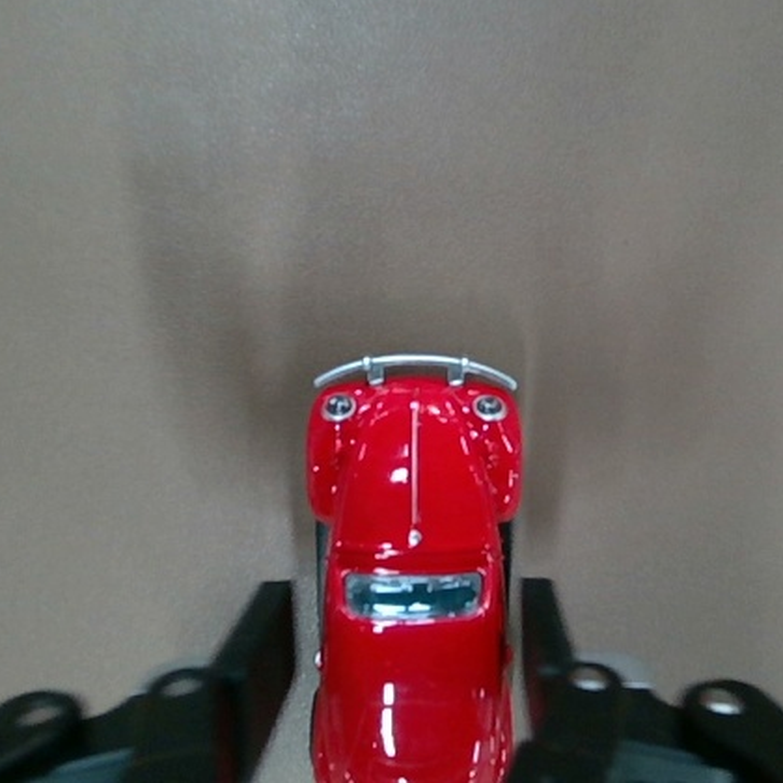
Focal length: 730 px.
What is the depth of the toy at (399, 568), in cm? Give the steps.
True size: about 3.6 cm
Edges: (319, 568), (508, 568)
Apparent size = 508 - 319 = 189 px
Depth = focal length * true size / apparent size = 730 * 3.6 / 189 = 13.9 cm
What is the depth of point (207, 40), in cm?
14.9
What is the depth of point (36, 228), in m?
0.153
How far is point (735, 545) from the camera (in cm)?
17.3
